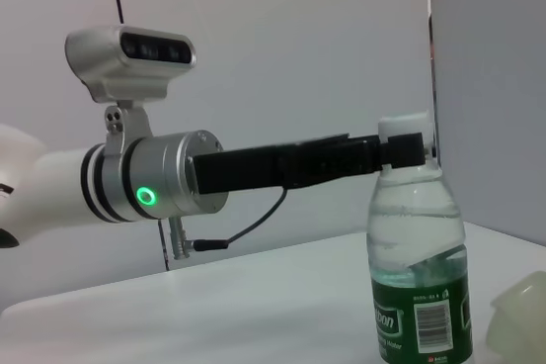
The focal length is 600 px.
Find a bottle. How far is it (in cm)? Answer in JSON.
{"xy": [416, 236], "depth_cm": 35.7}
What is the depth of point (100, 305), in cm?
67.2
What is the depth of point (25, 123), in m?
0.702
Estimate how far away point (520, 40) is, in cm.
67.3
